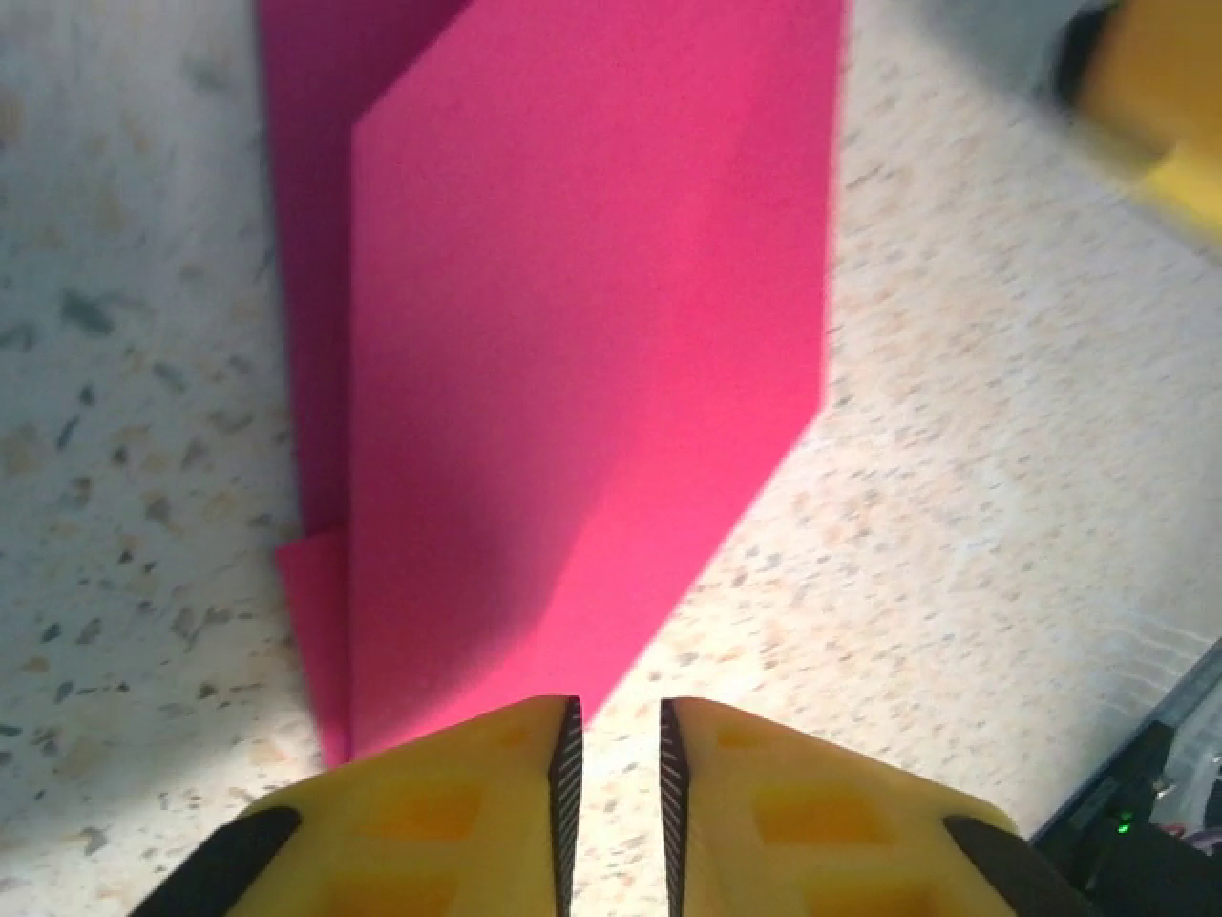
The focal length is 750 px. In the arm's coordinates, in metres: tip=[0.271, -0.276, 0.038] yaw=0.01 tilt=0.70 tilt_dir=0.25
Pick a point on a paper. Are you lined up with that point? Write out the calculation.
Paper: at (583, 228)
Spot straight below the gripper: (505, 636)
Offset right in the image: about 0.016 m
Offset up in the image: about 0.059 m
Image right, in the arm's axes = (cos(yaw), sin(yaw)) = (cos(0.01), sin(0.01)) = (1.000, 0.010)
Image up, in the arm's axes = (-sin(yaw), cos(yaw)) = (-0.010, 1.000)
Move = offset right * image right + offset up * image up = 0.016 * (1.000, 0.010) + 0.059 * (-0.010, 1.000) = (0.015, 0.059) m
New position = tip + move = (0.271, -0.276) + (0.015, 0.059) = (0.286, -0.217) m
Distance to move = sqrt(0.015^2 + 0.059^2) = 0.061 m
Lined up (within 0.02 m)? 0.061 >= 0.02, so no
